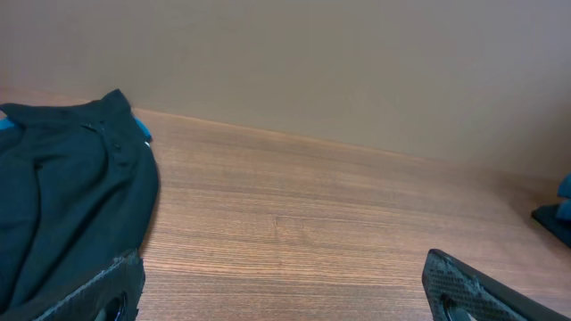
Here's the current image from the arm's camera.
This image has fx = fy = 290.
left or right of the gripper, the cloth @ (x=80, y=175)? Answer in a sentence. The side of the gripper that the cloth @ (x=80, y=175) is on is the left.
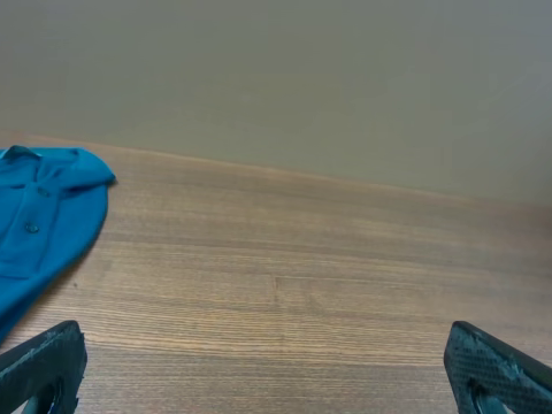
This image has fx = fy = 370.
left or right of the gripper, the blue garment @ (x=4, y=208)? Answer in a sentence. The side of the gripper that the blue garment @ (x=4, y=208) is on is the left.
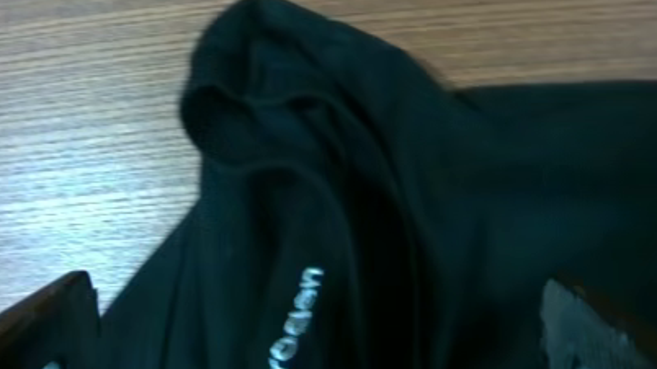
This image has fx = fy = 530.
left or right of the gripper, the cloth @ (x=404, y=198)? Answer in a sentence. The side of the gripper that the cloth @ (x=404, y=198) is on is the right.
